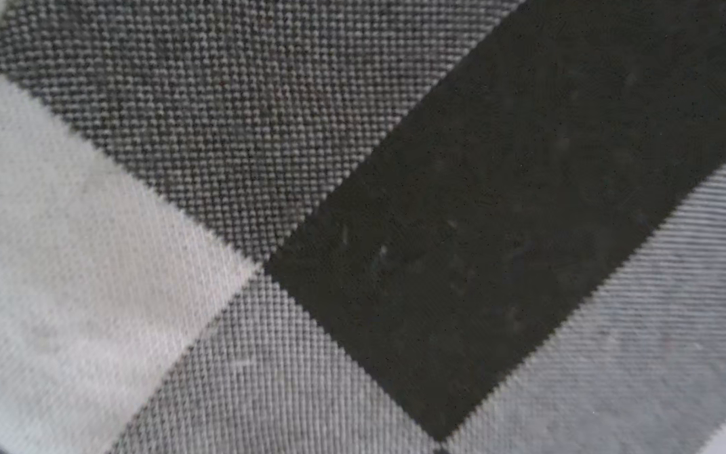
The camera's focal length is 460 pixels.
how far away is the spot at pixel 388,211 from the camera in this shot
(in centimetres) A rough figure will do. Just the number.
14
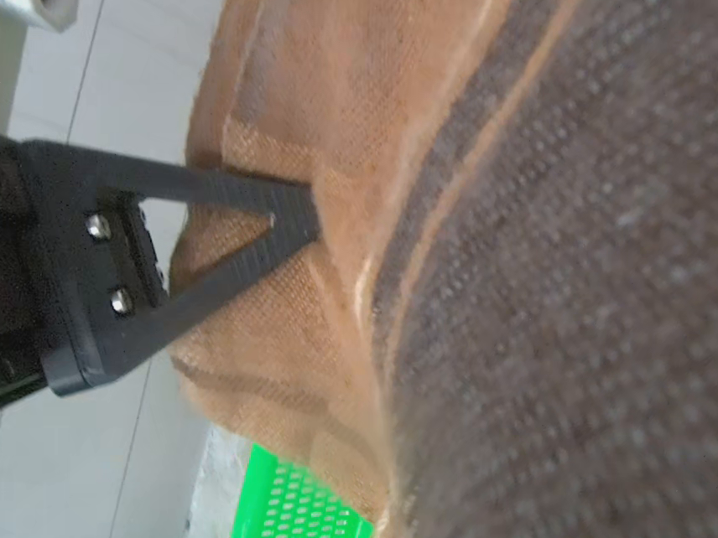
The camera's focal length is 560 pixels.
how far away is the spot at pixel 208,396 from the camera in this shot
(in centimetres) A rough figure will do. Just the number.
24
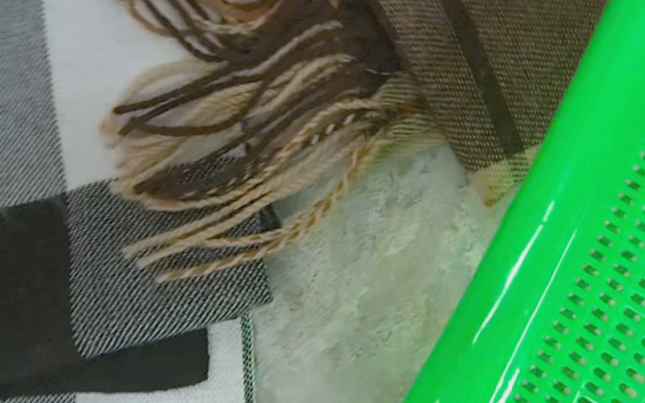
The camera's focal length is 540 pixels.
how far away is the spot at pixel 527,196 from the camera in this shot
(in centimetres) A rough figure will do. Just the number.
14
